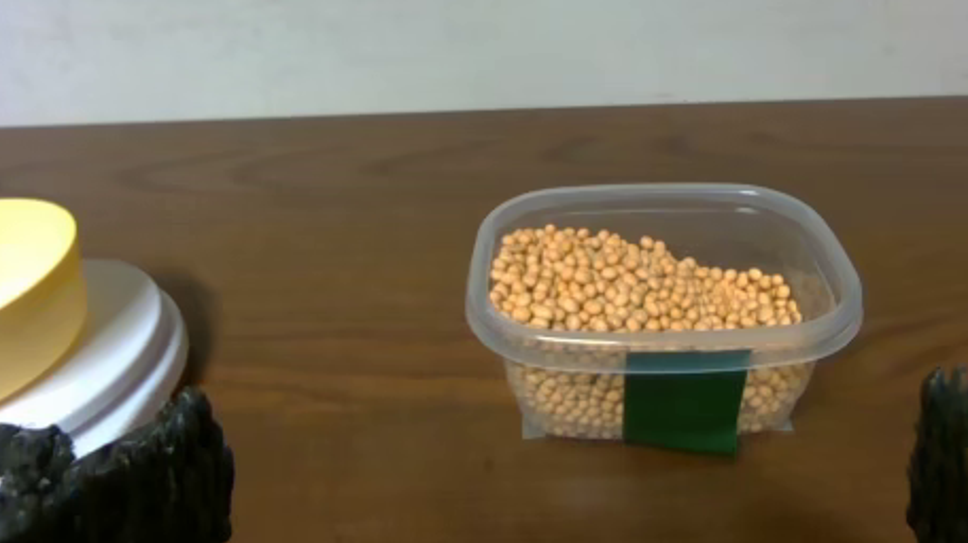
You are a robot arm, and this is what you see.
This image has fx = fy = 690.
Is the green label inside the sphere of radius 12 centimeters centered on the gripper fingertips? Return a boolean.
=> false
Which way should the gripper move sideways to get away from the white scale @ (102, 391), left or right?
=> right
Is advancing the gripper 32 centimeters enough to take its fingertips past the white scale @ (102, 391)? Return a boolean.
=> true
